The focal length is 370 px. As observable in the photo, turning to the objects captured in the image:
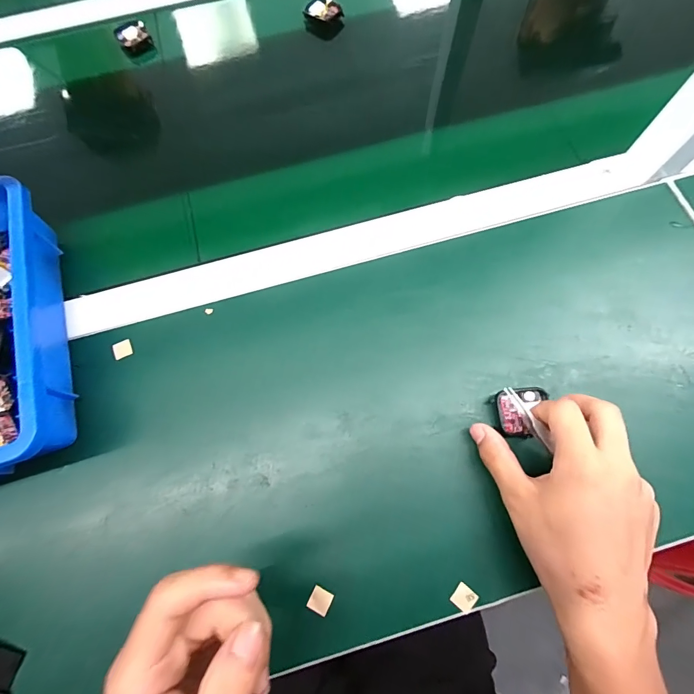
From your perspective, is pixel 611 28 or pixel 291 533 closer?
pixel 291 533

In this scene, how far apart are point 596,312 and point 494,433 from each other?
0.519ft

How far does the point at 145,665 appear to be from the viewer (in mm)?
166

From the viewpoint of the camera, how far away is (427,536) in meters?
0.29

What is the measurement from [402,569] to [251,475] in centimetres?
13.8

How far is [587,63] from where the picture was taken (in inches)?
37.22

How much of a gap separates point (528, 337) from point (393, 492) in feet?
0.60

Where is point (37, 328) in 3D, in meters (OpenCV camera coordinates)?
(-0.248, -0.015, 0.293)

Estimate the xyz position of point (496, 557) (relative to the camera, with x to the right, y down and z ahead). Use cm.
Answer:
(11.4, 16.0, 27.8)

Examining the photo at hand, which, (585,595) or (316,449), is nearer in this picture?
(585,595)

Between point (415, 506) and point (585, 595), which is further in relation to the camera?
point (415, 506)

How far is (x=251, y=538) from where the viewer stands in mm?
285

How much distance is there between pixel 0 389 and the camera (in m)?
0.31

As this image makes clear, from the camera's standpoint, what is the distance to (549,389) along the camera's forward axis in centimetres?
31.5

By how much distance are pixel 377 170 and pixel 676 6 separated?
764 mm

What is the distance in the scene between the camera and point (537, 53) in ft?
3.29

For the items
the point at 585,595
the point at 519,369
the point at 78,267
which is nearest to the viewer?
the point at 585,595

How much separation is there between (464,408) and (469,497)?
70mm

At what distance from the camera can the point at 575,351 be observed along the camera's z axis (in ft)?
1.05

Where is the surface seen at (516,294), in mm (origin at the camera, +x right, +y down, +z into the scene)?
(161, -50, 349)

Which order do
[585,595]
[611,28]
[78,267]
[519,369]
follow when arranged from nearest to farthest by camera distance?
[585,595]
[519,369]
[78,267]
[611,28]

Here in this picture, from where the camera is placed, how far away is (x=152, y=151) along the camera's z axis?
0.96m

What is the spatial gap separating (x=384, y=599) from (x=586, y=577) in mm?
136
